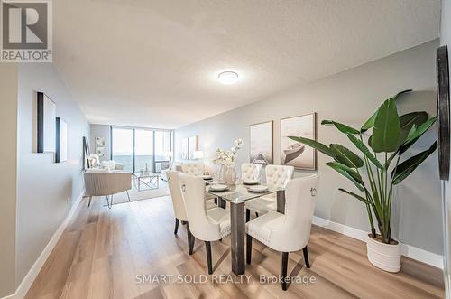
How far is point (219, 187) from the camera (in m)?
2.105
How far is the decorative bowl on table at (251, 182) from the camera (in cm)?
245.9
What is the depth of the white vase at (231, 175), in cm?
244.1
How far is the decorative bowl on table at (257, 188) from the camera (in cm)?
208.4
